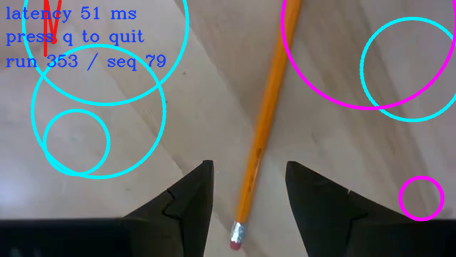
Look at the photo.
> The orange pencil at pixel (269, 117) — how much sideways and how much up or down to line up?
Go 1.0 centimetres right and 2.1 centimetres up.
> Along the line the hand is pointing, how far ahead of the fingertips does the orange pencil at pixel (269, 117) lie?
Roughly 1.9 centimetres.
